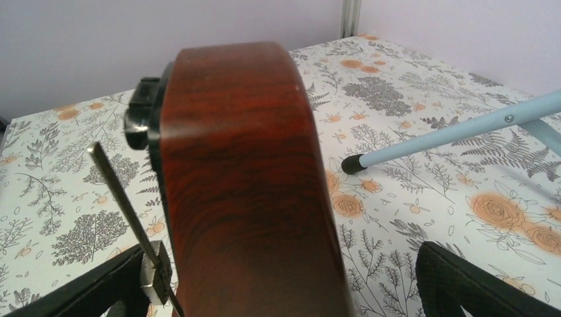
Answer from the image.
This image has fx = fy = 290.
The gap between the jaw tips and the reddish-brown metronome is about 2 inches.
